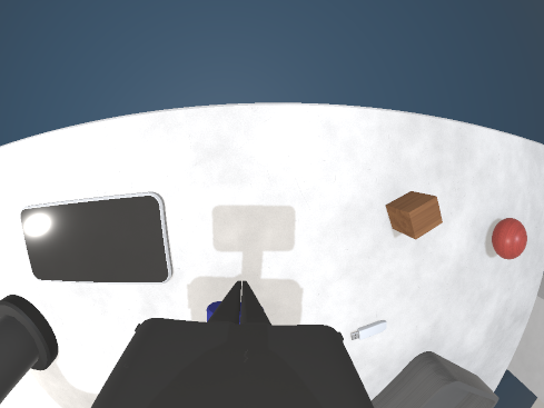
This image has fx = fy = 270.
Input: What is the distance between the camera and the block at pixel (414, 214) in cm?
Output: around 16.8cm
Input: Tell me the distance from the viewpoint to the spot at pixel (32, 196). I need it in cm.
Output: around 16.5cm
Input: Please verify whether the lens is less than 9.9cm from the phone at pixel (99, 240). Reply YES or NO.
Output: NO
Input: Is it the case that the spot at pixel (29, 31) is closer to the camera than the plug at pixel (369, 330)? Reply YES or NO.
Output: NO
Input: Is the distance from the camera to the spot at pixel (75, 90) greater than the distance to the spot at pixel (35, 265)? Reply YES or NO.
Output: YES
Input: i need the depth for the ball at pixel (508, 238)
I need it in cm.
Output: around 18.9cm
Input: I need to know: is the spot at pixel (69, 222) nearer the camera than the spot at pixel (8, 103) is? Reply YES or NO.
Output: YES
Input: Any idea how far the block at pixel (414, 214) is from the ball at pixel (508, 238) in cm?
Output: around 13.8cm
